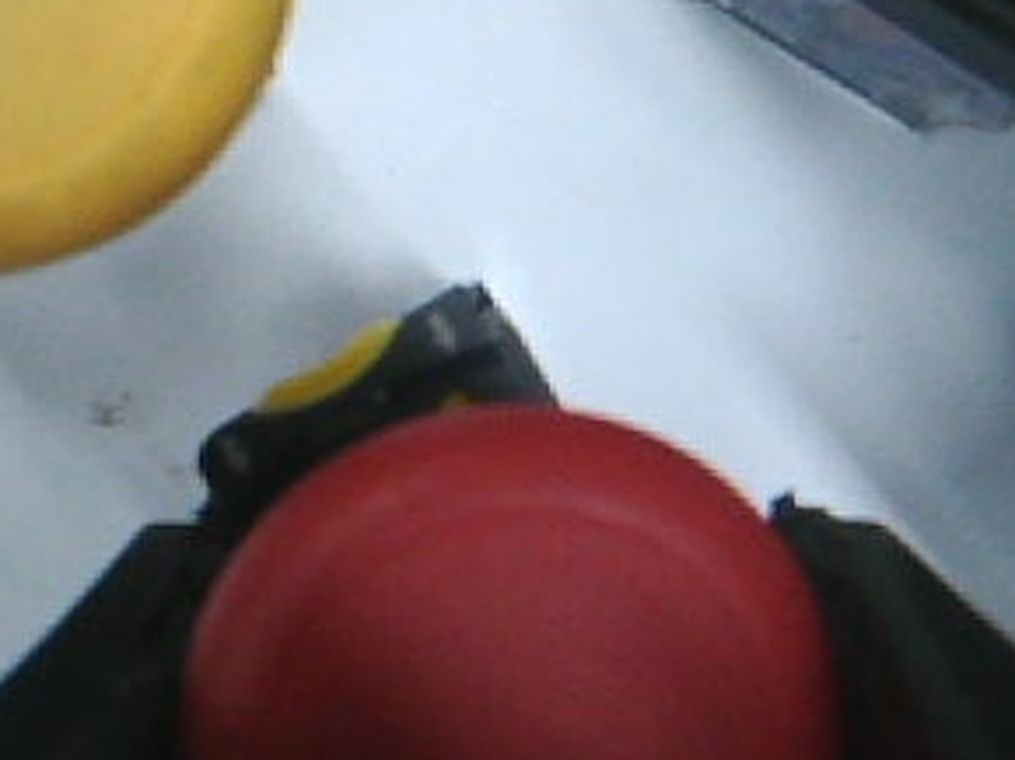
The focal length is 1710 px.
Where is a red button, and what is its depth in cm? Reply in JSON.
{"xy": [512, 723], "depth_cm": 9.7}
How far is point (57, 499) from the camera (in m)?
0.165
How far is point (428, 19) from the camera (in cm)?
17.3
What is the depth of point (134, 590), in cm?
11.2
